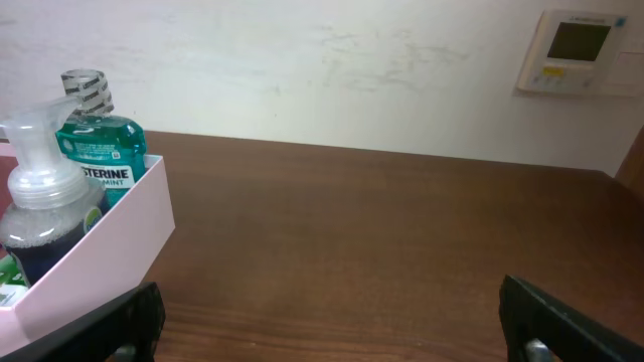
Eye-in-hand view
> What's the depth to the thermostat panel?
around 522 mm
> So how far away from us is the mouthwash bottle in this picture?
around 290 mm
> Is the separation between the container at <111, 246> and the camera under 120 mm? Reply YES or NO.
NO
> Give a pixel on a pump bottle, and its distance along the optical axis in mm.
<37, 205>, 215 mm
